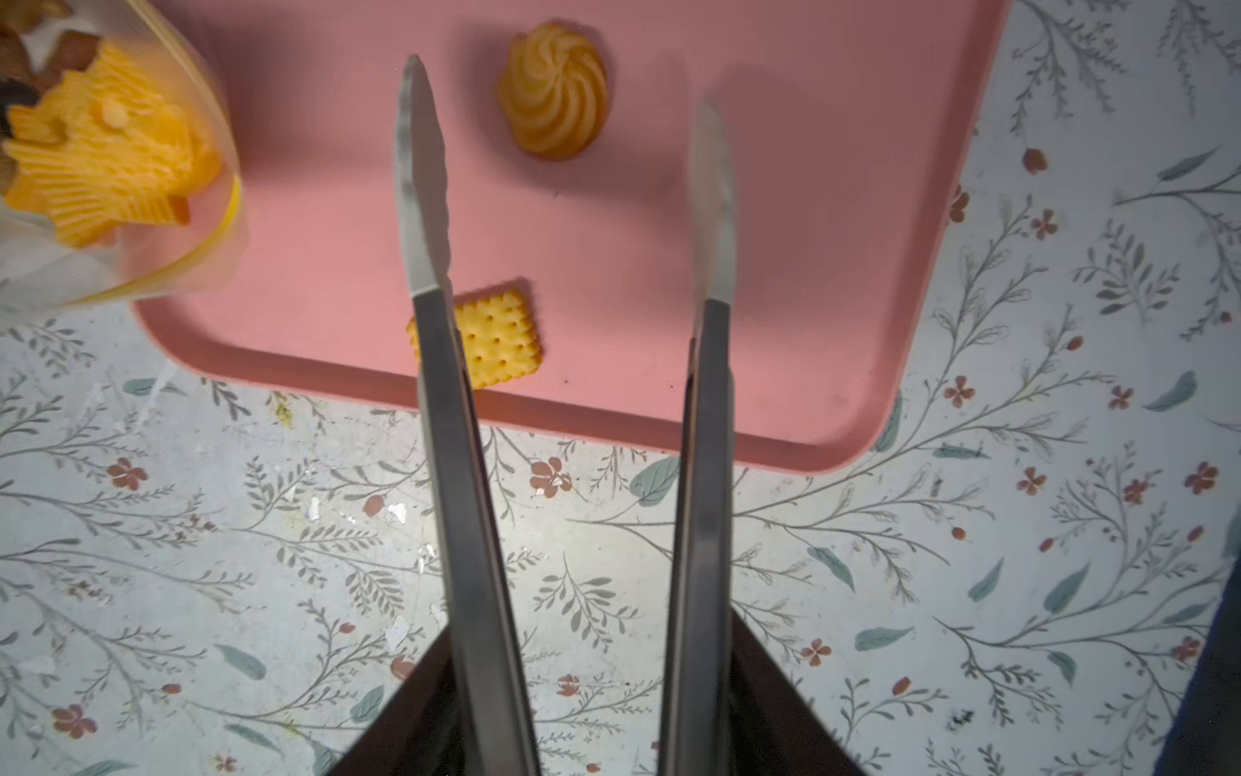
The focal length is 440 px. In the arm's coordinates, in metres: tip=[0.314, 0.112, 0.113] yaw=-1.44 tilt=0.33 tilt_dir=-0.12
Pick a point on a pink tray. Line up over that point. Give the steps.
Pink tray: at (842, 85)
Going straight down, the gripper lands at: (586, 465)
Gap right in the picture ≈ 0.100 m
Gap up in the picture ≈ 0.147 m
Picture right, in the arm's axes = (cos(yaw), sin(yaw)) = (cos(-1.44), sin(-1.44)) = (0.130, -0.991)
Picture up, in the arm's axes = (-sin(yaw), cos(yaw)) = (0.991, 0.130)
Move = gap right × picture right + gap up × picture up = 0.100 × (0.130, -0.991) + 0.147 × (0.991, 0.130) = (0.159, -0.080) m
Goal = tip + move = (0.314, 0.112) + (0.159, -0.080) = (0.473, 0.032) m
Distance to move = √(0.159² + (-0.080)²) = 0.178 m
Lined up before the move (within 0.02 m)? 0.178 ≥ 0.02, so no
